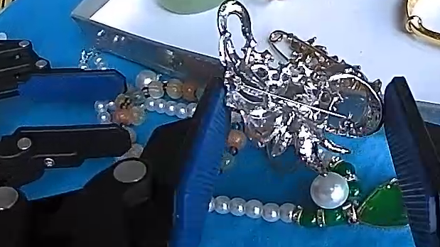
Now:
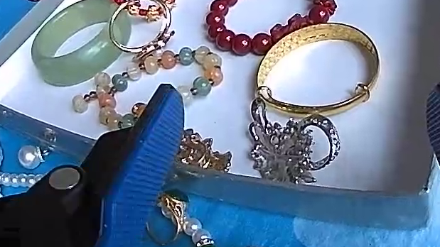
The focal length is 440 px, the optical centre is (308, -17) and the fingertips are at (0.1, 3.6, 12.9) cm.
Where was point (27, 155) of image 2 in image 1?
[146, 80]
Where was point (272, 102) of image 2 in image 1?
[424, 31]
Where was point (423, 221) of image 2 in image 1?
out of view
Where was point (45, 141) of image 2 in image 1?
[166, 68]
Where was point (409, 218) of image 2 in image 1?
out of view
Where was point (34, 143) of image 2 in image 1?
[154, 69]
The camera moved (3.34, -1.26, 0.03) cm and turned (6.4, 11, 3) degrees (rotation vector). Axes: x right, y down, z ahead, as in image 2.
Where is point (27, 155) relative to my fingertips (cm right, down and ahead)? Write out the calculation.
Same point in image 1: (146, 80)
Lens distortion: too large to triangulate
Depth by eye ≈ 19.3 cm
Right of the camera ≈ -15.6 cm
Down from the camera ≈ 9.5 cm
From the fingertips = (right, down, depth) - fingertips = (-15.6, 9.5, 19.3) - (0.1, 3.6, 12.9) = (-15.7, 5.9, 6.4) cm
Between the fingers? no
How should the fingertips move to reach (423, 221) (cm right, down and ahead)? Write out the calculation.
Same point in image 1: out of view, so can't triangulate
Depth by eye ≈ 13.2 cm
Right of the camera ≈ 4.0 cm
Down from the camera ≈ 8.2 cm
From the fingertips = (right, down, depth) - fingertips = (4.0, 8.2, 13.2) - (0.1, 3.6, 12.9) = (3.9, 4.6, 0.3) cm
Between the fingers? no
